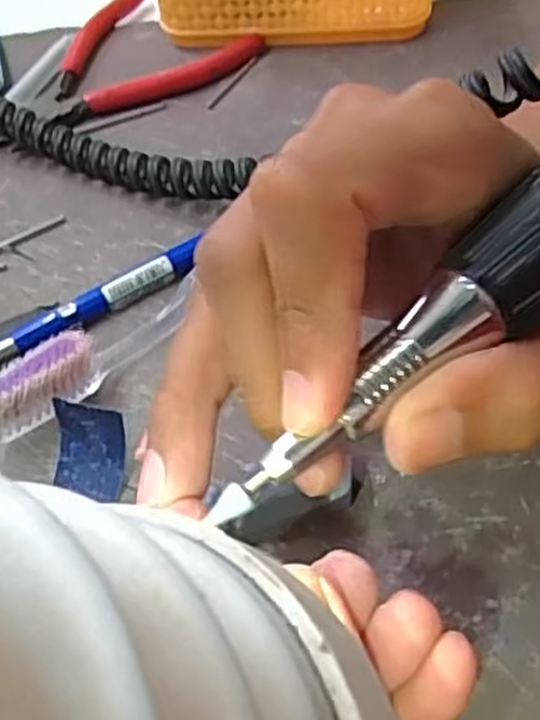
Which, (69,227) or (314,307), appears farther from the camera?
(69,227)

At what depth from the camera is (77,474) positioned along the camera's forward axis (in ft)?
0.786

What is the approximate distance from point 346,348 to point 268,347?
18 millimetres

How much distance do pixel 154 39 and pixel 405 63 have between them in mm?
124

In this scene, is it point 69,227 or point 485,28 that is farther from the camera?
point 485,28

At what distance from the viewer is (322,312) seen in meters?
0.145

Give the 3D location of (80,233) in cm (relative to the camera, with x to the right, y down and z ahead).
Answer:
(-7.1, -4.8, 30.9)

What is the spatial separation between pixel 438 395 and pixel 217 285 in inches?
1.84

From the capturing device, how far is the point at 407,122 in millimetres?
156

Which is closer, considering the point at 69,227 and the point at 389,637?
the point at 389,637

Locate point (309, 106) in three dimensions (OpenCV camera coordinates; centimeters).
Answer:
(1.7, -11.1, 35.4)

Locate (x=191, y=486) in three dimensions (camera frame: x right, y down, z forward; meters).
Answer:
(-0.015, 0.024, 0.162)

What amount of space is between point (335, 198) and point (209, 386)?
4.8cm

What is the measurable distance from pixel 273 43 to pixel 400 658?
31.0cm

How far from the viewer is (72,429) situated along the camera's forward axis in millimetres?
237

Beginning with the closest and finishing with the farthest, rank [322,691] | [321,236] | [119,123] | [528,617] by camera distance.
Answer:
[322,691] < [321,236] < [528,617] < [119,123]

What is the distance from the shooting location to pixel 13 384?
0.766 ft

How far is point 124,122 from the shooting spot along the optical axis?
355 mm

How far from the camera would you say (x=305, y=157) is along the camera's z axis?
0.463ft

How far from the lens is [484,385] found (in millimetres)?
154

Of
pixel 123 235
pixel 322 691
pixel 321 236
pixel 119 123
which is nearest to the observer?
pixel 322 691

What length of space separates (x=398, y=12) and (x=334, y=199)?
26.4cm

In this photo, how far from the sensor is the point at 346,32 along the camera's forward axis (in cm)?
37.6
